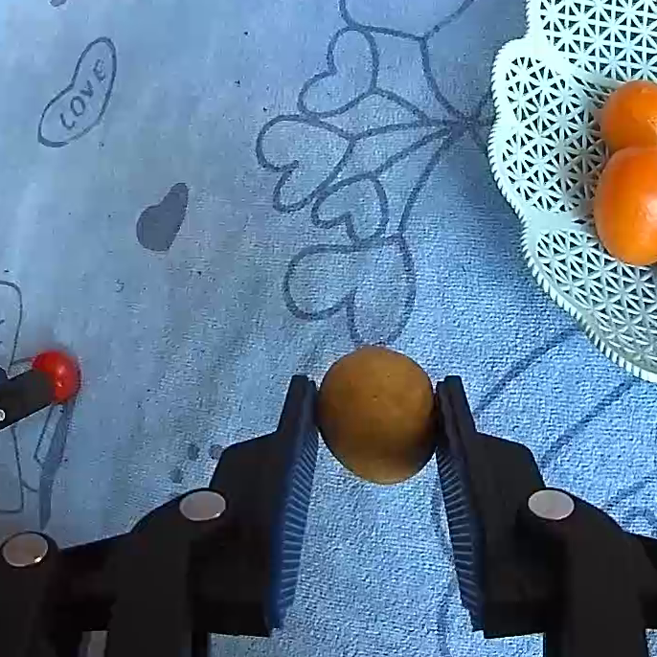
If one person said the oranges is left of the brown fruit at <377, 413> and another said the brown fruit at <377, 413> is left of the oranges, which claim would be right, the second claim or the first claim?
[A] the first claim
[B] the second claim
B
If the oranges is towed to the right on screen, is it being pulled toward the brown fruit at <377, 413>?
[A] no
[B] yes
A
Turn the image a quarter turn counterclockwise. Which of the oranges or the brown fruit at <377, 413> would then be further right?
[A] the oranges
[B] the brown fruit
B
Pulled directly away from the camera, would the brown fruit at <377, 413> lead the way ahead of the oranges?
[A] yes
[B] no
B
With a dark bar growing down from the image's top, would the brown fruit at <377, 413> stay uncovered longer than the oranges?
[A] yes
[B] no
A
